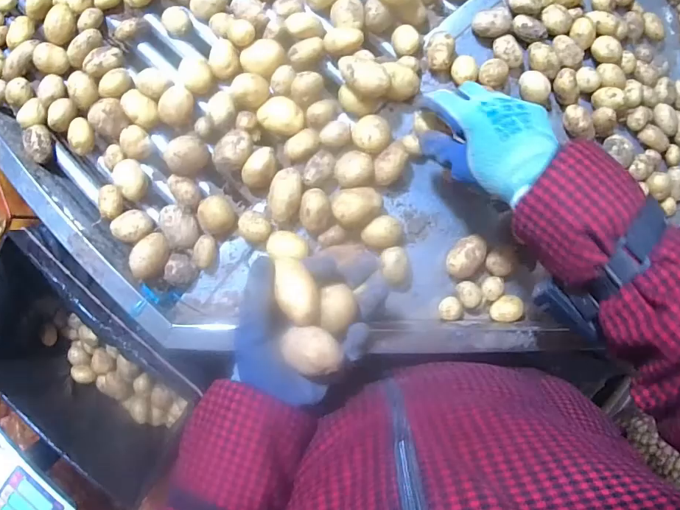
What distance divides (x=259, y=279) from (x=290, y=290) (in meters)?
0.03

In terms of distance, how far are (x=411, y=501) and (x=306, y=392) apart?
7.15 inches

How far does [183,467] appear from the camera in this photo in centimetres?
33.9

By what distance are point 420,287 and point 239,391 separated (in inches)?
9.07

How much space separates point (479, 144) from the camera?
0.34 meters

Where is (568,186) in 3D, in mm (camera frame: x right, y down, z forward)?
(158, -51, 286)

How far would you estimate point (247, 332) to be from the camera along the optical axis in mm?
354

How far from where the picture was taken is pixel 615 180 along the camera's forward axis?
0.904 ft

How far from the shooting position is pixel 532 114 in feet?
1.11

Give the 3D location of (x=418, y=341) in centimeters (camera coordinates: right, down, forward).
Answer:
(7.9, 8.7, 44.3)

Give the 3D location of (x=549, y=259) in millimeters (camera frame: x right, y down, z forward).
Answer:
(153, 2, 307)

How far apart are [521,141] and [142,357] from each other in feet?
1.67

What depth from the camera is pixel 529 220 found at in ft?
1.01

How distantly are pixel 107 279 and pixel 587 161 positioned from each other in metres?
0.44

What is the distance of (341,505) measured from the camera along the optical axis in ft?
0.75

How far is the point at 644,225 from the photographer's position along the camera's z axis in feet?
0.88

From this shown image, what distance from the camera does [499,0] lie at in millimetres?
456
